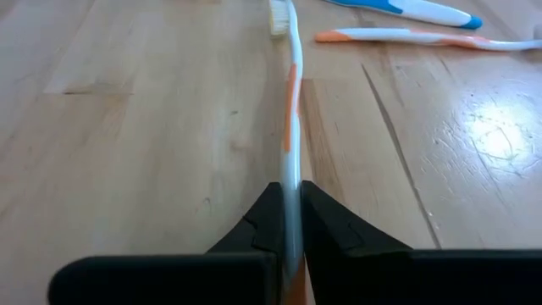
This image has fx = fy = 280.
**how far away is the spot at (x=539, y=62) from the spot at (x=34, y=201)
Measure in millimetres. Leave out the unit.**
252

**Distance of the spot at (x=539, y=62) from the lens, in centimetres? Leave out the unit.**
15.7

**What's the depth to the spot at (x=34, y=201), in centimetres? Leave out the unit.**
9.0

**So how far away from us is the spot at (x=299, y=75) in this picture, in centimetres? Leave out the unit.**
13.4

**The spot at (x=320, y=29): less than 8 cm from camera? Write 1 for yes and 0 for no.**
0

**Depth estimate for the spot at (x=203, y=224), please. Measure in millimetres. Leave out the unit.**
91

